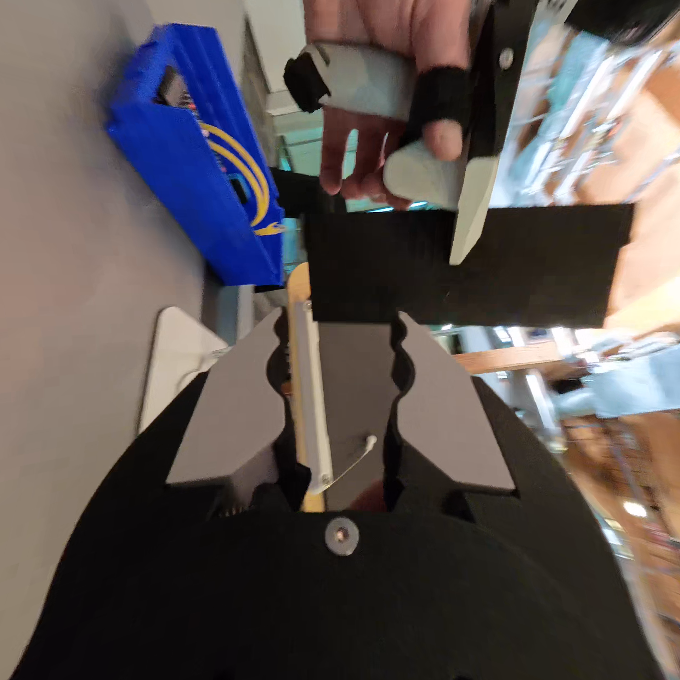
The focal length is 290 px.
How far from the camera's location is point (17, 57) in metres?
0.222

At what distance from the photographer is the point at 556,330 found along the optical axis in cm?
241.8

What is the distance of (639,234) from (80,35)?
3.672 meters

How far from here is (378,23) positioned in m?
0.144

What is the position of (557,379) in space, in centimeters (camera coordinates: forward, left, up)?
(326.5, -249.5, -45.2)

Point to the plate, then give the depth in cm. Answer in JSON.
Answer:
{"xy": [423, 265], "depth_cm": 18.2}

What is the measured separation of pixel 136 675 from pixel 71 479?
0.868 ft

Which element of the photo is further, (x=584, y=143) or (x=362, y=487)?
(x=584, y=143)

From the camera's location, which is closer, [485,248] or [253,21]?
[485,248]

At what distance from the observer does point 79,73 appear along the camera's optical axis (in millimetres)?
277

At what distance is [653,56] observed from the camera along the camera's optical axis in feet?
6.025

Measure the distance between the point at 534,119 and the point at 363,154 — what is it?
4.097 meters

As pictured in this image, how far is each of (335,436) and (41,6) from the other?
479 mm

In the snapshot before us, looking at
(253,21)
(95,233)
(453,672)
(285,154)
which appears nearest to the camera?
(453,672)

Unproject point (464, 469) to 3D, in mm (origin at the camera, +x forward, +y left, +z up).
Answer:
(65, -28, -29)

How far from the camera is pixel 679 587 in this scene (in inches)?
101.69

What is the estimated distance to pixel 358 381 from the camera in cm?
37.4

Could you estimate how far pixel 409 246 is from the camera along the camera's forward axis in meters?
0.180
